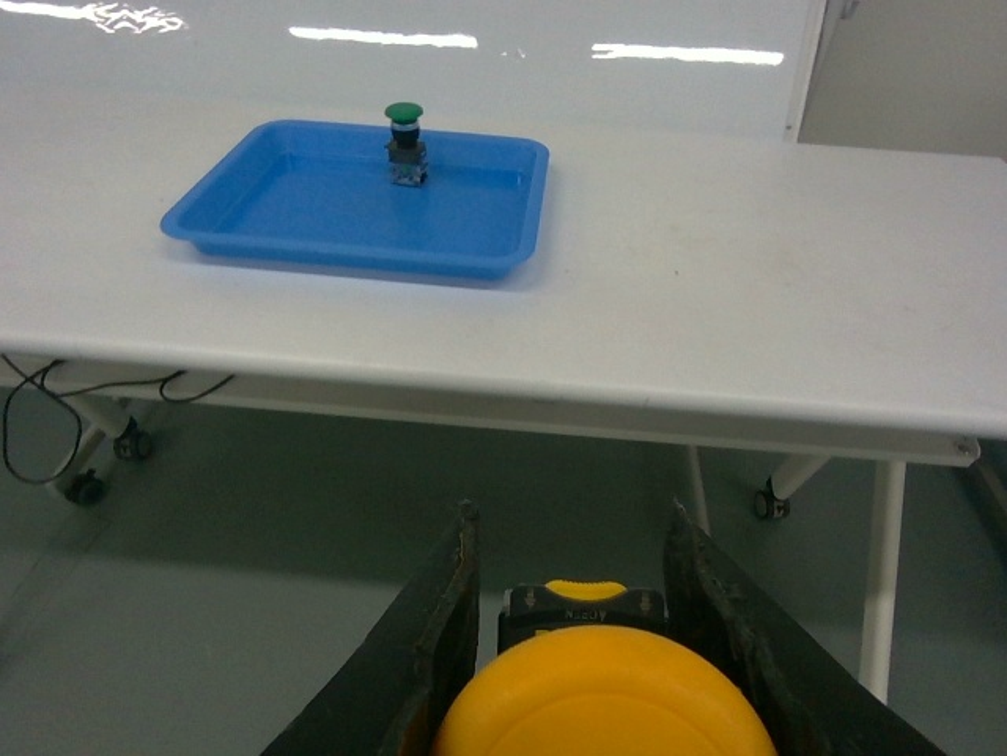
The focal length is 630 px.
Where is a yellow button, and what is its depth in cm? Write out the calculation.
Pixel: (600, 700)
Opposite edges: (463, 690), (740, 690)
Apparent span = 740 − 463 = 277 px
Actual span ≈ 3.1 cm
Depth = focal length × actual span ÷ apparent span = 630 × 3.1 ÷ 277 = 7.1 cm
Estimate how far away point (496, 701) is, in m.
0.066
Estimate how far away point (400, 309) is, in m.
0.526
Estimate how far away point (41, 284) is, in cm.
53.5
